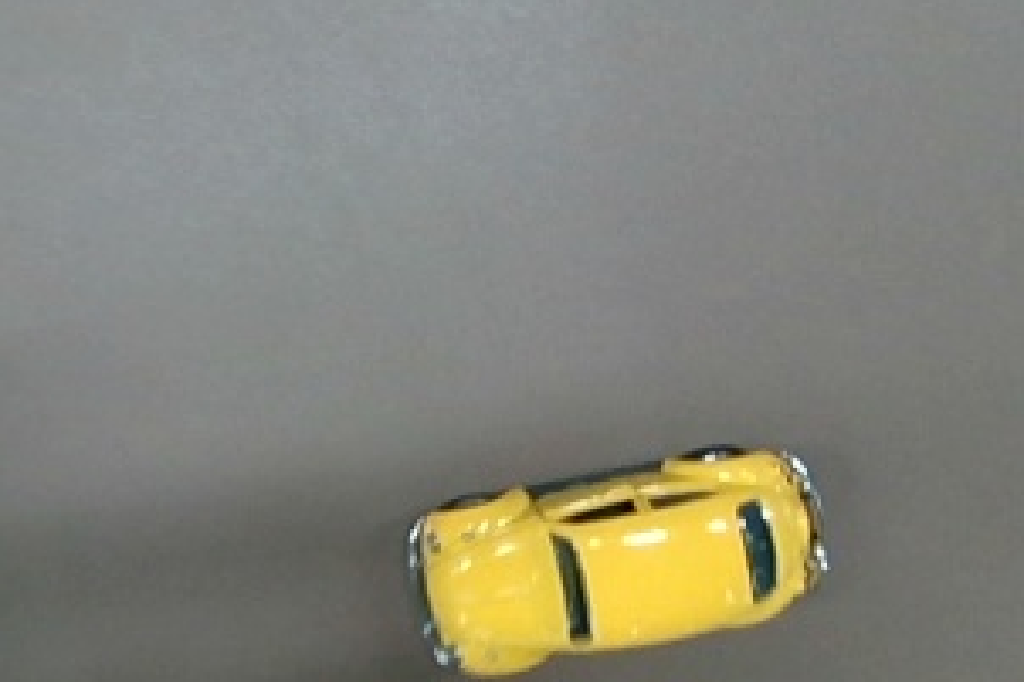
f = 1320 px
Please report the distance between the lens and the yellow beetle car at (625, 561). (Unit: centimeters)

approximately 33.6cm

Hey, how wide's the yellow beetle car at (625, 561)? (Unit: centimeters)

approximately 4.4cm

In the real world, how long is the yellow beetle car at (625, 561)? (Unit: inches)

approximately 4.2in

